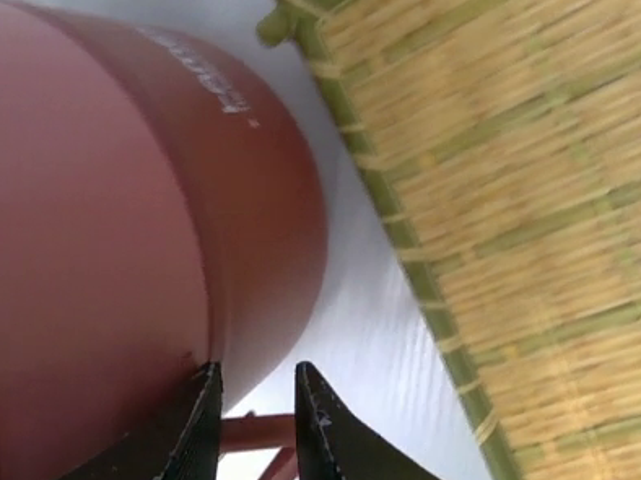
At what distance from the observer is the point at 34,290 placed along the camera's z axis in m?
0.098

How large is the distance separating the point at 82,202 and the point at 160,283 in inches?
0.86

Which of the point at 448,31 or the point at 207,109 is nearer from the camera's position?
the point at 207,109

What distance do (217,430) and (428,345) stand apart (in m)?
0.114

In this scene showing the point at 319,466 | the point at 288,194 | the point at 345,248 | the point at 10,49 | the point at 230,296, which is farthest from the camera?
the point at 345,248

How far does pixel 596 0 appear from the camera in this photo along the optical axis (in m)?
0.188

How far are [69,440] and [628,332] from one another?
169 mm

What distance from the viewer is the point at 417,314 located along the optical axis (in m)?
0.229

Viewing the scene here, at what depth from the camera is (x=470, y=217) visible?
211mm

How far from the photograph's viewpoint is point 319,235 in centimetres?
22.6

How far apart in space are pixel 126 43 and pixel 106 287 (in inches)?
2.92

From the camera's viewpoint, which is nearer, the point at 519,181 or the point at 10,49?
the point at 10,49

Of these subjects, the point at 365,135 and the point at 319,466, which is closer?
the point at 319,466

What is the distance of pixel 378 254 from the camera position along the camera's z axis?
0.757ft

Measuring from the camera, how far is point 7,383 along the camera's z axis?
9.1cm

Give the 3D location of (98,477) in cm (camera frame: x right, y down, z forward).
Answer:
(-2.9, 3.1, 7.9)

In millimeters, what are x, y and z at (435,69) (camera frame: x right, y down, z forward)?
(35, -52, 203)

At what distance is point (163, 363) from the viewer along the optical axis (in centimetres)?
12.2

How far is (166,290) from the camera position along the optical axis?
0.124m

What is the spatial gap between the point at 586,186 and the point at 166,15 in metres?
0.161

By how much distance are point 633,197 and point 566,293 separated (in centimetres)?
3.4

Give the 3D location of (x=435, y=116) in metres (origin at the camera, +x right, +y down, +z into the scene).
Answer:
(0.036, -0.039, 0.207)

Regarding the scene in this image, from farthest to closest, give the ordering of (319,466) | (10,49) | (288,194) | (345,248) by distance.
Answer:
(345,248) → (288,194) → (10,49) → (319,466)
